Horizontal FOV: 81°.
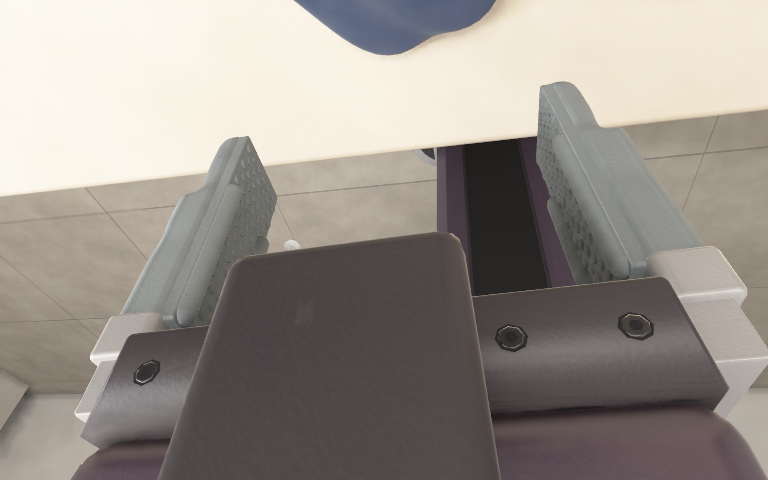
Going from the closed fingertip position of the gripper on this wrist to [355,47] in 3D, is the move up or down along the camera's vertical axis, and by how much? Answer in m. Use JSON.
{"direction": "up", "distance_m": 0.157}

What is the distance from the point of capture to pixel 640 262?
0.086 m

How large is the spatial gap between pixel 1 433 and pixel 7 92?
3636 millimetres

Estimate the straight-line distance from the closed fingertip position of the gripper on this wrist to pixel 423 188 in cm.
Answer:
140.4

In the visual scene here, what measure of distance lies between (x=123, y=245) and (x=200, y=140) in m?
1.633

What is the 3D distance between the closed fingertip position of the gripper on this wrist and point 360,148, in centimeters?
38.1

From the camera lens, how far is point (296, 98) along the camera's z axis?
0.486 m

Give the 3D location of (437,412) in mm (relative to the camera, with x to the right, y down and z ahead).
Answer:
(5, 15, 40)

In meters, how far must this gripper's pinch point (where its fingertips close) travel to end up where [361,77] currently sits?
0.337

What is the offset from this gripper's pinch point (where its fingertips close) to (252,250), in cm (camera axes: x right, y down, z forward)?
(-4.5, 3.5, -1.3)

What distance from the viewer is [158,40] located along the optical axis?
0.451 metres

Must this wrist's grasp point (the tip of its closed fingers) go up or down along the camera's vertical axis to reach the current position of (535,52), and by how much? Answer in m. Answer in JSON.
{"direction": "up", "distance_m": 0.147}

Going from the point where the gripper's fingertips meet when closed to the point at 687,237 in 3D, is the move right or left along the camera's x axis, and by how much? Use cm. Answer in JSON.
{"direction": "right", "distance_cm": 5.5}

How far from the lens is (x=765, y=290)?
70.21 inches

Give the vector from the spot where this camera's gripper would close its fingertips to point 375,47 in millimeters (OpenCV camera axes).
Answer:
(-12, -153, 276)

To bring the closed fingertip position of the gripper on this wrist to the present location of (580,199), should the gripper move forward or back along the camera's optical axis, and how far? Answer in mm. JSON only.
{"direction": "back", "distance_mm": 52}

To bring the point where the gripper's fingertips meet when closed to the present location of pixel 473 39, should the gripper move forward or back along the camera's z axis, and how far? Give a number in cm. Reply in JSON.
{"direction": "forward", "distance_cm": 27.1}

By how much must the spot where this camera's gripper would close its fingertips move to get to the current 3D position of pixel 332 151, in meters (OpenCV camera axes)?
(-0.065, -0.073, 0.378)

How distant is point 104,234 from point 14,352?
157.6cm

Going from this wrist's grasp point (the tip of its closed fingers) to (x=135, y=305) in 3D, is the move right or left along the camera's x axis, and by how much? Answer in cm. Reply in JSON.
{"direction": "left", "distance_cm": 6.1}
